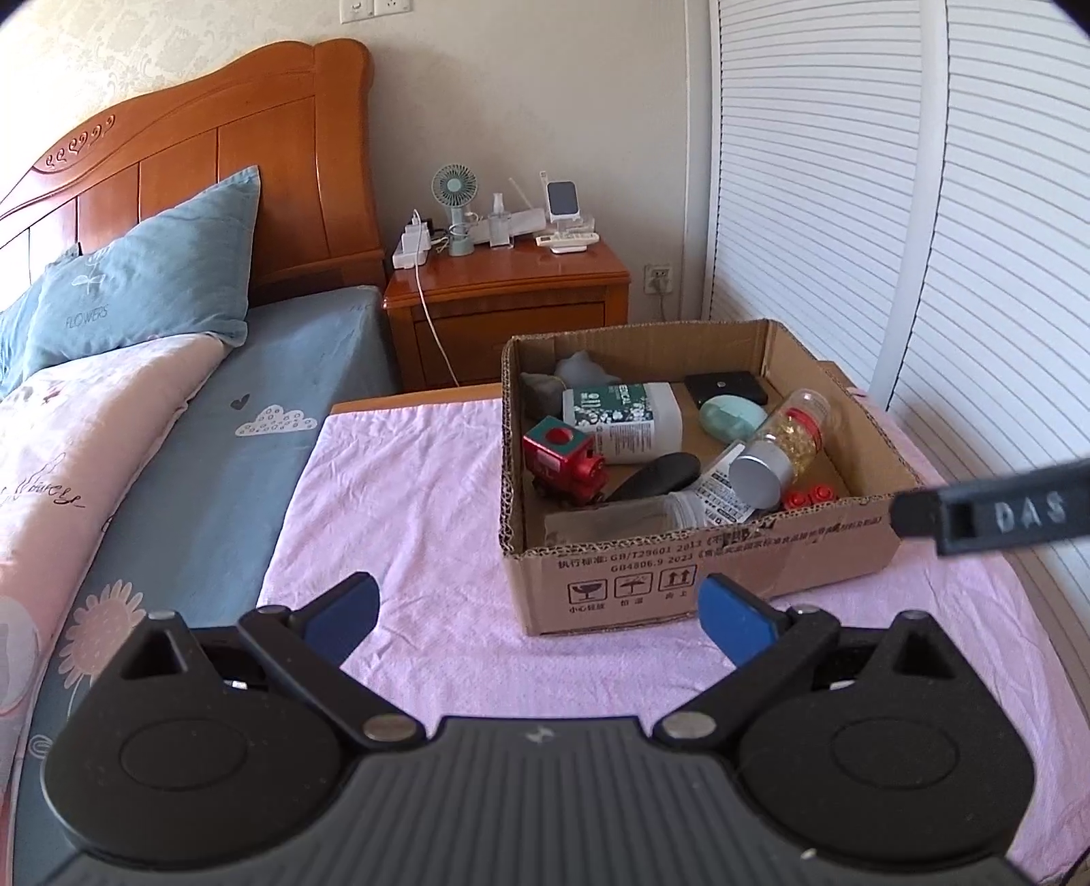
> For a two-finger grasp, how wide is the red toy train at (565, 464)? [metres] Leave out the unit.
0.059
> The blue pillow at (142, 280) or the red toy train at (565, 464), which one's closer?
red toy train
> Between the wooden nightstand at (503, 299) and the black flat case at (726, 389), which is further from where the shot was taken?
wooden nightstand
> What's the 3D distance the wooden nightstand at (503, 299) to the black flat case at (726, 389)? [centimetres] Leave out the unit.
59.9
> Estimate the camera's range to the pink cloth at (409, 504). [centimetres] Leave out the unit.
38.0
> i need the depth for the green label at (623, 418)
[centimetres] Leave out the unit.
34.6
